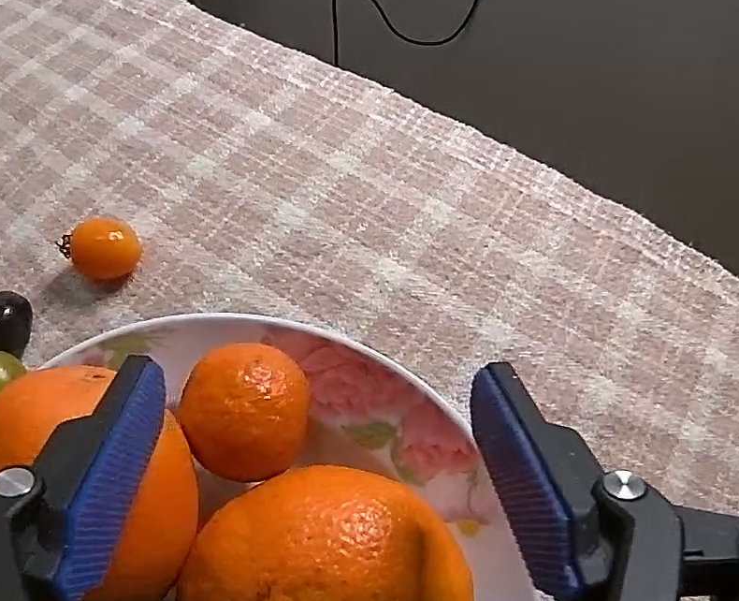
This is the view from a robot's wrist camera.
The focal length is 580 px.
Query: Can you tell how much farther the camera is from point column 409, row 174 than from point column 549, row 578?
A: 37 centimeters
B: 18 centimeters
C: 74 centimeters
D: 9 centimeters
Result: B
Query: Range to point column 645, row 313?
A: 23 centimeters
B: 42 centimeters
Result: A
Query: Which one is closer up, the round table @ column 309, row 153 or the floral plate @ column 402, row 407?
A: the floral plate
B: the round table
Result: A
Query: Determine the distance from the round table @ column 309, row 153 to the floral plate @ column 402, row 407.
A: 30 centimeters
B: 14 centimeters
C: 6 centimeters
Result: B
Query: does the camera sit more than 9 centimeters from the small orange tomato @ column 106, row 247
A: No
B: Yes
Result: B
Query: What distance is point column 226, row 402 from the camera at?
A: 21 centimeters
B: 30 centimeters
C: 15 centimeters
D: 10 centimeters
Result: C
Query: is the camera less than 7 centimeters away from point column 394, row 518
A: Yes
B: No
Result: B
